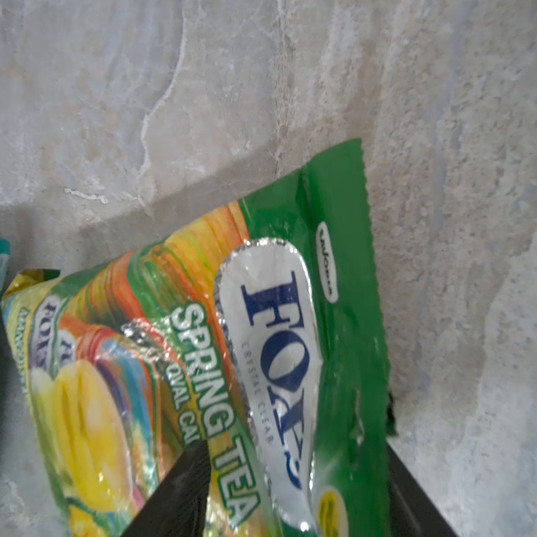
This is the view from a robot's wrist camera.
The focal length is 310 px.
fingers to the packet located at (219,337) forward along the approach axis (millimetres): 20
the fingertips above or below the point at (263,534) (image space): above
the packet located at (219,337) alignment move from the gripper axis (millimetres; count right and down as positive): [-20, -27]
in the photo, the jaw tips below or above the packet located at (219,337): below
